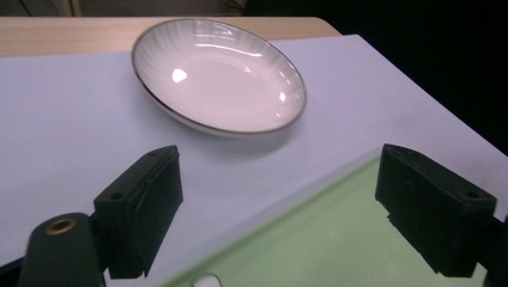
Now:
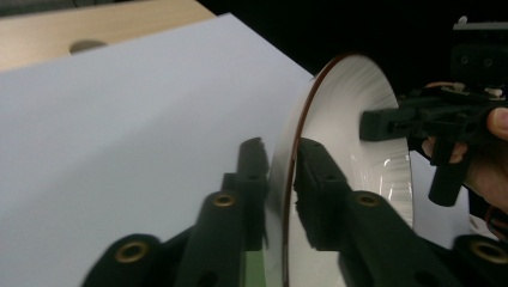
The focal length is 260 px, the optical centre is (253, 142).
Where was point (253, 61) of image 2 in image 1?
[377, 72]
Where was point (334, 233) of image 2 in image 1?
on the gripper
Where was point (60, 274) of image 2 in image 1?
[251, 166]
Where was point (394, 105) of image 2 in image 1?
moved
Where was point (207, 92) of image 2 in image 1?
[341, 86]
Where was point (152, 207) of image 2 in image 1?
[305, 148]
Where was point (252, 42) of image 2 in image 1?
[376, 58]
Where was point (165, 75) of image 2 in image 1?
[311, 67]
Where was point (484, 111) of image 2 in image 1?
out of view
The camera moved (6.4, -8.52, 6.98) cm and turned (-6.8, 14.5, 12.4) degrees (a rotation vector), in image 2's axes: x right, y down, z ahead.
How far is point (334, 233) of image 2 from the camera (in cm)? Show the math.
Match in image 1: it moves with the camera, so can't triangulate
Depth by eye: about 7.3 cm
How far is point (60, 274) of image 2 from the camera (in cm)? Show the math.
Match in image 1: (251, 166)
Lens distortion: small
Without the rotation = (251, 166) rotated by (6.8, -14.5, -12.4) degrees = (186, 143)
Shift in y = 143 - 274 = -131 px
Pixels from centre = 143 - 142 = 1 px
Depth = (focal length * move down - pixels from centre * move ahead) / shift = (260 * (-8.52) - 1 * 6.98) / (-131) = (-2215.2 - 6.98) / (-131) = -2222.18 / (-131) = 17.0 cm
